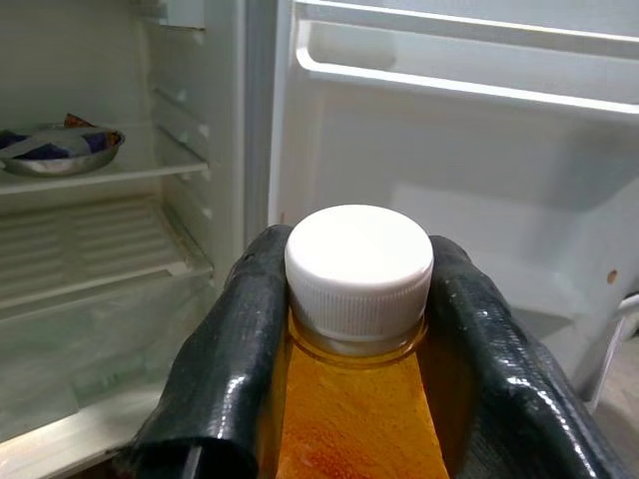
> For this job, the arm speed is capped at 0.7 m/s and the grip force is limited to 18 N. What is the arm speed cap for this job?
0.7 m/s
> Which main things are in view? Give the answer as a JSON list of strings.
["bottle", "gripper fingers", "open fridge", "fridge door", "fridge shelf", "metal dish", "packet"]
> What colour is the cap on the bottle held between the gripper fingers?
White
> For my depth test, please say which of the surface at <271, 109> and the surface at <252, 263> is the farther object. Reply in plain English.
That would be the surface at <271, 109>.
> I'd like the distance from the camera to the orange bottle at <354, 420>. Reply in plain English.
About 83 mm from the camera.
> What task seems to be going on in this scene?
Moving a bottle at an open fridge
